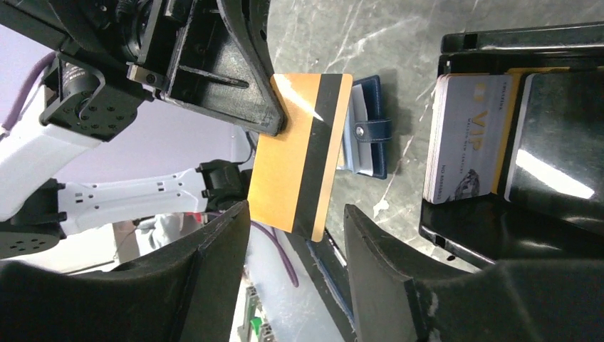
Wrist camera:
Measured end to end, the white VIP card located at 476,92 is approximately 8.4 cm.
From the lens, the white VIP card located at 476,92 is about 19.5 cm away.
